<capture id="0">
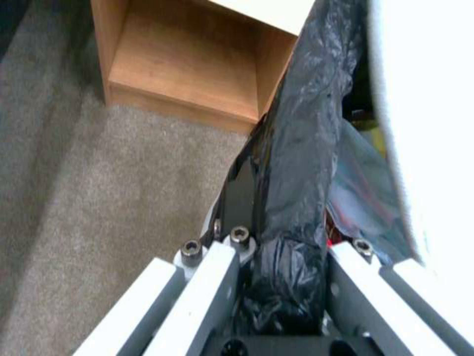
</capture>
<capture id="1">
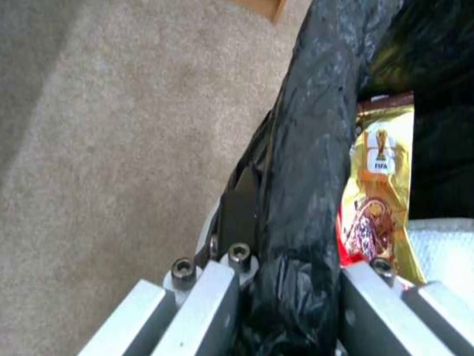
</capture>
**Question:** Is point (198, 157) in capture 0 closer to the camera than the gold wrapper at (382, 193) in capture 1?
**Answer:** No

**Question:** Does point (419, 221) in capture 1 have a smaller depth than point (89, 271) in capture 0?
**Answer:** Yes

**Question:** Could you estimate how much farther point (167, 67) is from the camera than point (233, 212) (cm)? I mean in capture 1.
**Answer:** 49.0

